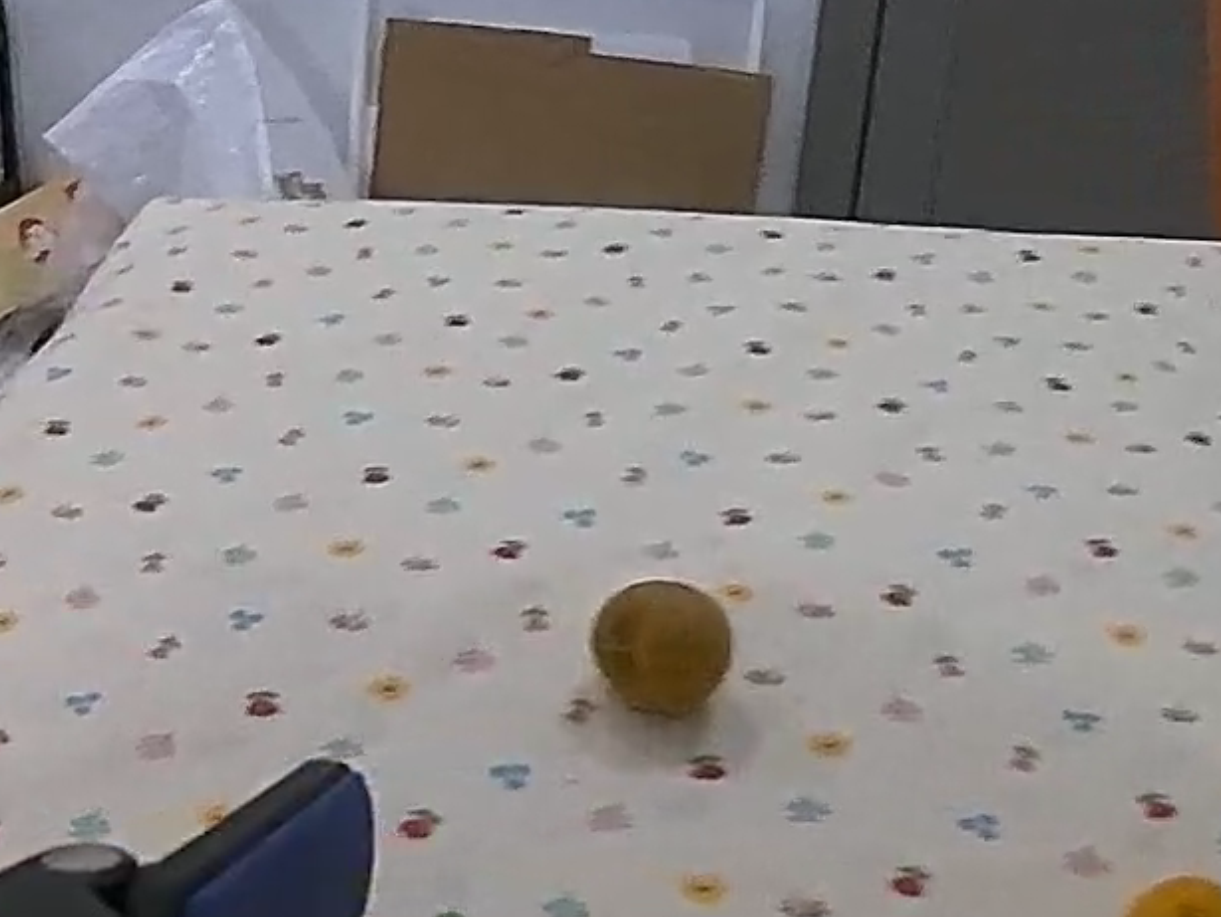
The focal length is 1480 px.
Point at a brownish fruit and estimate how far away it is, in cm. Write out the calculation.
Pixel: (665, 641)
Edge pixels: (591, 648), (732, 648)
Size in the image = 732 - 591 = 141 px
Actual size ~ 2.7 cm
Depth = focal length * actual size / size in the image = 1480 * 2.7 / 141 = 28.3 cm
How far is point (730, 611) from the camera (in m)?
0.32
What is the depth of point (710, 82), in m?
1.62
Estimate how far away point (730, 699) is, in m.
0.30
